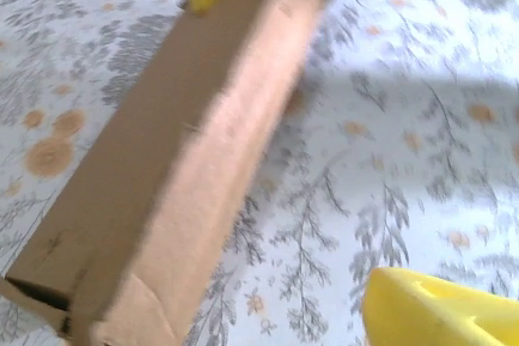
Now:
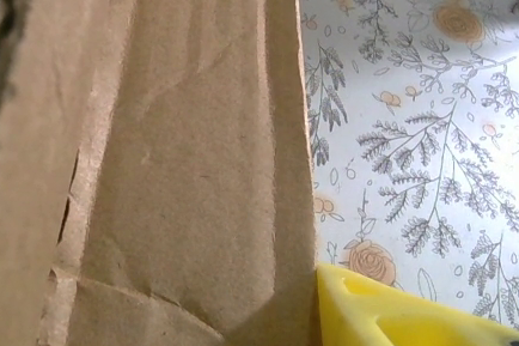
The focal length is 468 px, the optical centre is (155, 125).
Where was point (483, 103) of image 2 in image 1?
out of view
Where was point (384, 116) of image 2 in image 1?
[449, 257]
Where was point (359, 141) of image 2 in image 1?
hidden
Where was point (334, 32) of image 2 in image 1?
[400, 172]
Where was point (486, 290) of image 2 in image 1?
out of view
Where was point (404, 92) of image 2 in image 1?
[474, 232]
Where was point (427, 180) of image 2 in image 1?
hidden
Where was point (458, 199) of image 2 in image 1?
out of view
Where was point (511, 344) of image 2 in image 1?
on the gripper
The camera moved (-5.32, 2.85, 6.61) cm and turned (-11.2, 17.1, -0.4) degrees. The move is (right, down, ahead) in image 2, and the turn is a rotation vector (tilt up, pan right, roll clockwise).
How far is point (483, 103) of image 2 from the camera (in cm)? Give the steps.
Same point in image 1: out of view, so can't triangulate
Estimated depth ≈ 31.7 cm
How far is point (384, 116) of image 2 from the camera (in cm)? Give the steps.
Same point in image 1: (449, 257)
Lens distortion: small
Corrected for the turn = (449, 257) rotated by (11.2, -17.1, 0.4) degrees = (274, 153)
Parallax in x = 274 − 384 = -110 px
Pixels from centre = 274 − 155 = 119 px
Depth = (focal length × move right − pixels from centre × move ahead) / parallax = (468 × (-5.32) − 119 × 6.61) / (-110) = (-2489.76 − 786.59) / (-110) = -3276.35 / (-110) = 29.8 cm
